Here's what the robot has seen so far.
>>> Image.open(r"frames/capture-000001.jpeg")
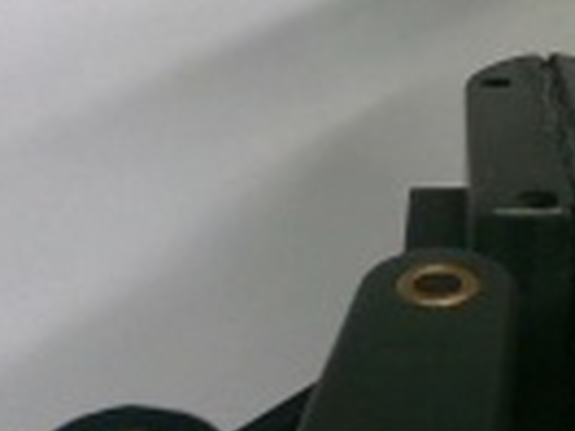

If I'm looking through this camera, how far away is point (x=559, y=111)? Maybe 101 millimeters.
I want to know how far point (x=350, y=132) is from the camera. 121 millimeters from the camera.
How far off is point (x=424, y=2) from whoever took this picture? Depth: 129 millimeters.
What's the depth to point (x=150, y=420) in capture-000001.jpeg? Approximately 69 millimeters.
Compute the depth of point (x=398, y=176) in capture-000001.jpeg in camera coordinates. Approximately 119 millimeters.
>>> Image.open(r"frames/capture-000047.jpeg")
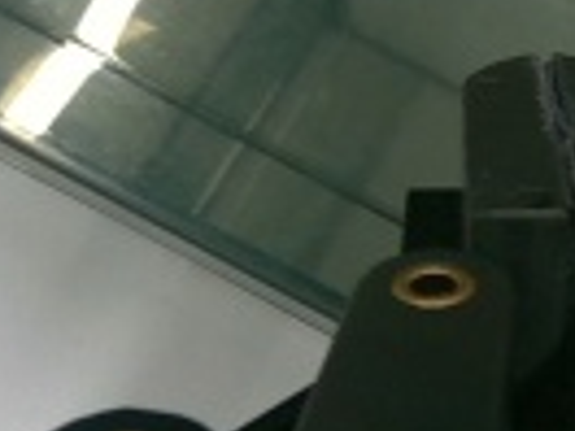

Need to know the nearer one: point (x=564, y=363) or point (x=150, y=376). Point (x=564, y=363) is in front.
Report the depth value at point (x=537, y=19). Roughly 162 millimeters from the viewpoint.
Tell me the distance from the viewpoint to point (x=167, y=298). 154 millimeters or so.
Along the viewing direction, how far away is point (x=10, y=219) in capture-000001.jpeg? Point (x=10, y=219) in capture-000001.jpeg sits about 114 millimeters away.
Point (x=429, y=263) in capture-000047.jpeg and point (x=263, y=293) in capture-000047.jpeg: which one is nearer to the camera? The closer one is point (x=429, y=263) in capture-000047.jpeg.
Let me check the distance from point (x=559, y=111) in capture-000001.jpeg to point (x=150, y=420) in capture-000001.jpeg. Around 57 millimeters.
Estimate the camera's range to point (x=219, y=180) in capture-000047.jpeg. Maybe 155 millimeters.
